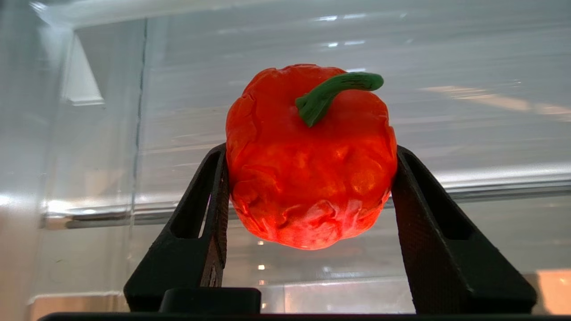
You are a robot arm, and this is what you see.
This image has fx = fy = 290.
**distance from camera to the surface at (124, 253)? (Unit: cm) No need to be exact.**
About 25 cm.

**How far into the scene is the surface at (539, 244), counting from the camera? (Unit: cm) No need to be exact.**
About 22 cm.

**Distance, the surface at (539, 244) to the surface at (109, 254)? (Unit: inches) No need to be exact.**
About 14 in.

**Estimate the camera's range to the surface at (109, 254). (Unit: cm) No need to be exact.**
About 25 cm.

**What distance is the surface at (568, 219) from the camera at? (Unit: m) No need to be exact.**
About 0.21 m.

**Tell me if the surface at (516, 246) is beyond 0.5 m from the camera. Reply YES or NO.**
NO.

